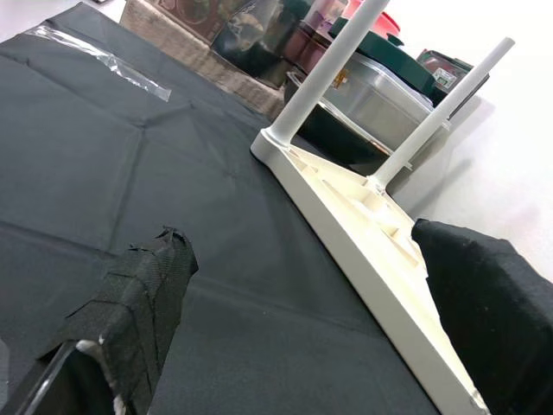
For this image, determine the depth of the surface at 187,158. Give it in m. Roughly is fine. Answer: 0.41 metres
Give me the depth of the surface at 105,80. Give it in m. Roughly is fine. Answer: 0.43 metres
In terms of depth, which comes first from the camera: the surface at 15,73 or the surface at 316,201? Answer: the surface at 15,73
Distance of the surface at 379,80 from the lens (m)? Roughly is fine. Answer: 0.81 metres
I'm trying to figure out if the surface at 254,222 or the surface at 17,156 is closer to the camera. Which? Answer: the surface at 17,156
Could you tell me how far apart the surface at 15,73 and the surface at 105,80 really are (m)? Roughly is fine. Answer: 0.12 metres
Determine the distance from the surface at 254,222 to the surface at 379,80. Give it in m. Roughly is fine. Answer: 0.58 metres
